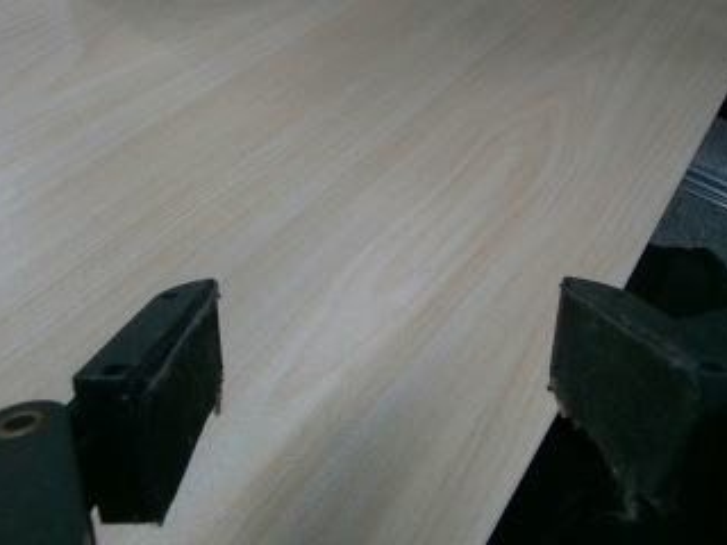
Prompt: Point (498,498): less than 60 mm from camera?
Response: Nope.

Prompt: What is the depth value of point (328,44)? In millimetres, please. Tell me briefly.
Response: About 253 mm.

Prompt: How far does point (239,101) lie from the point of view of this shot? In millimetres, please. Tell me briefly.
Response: Somewhere near 221 mm.

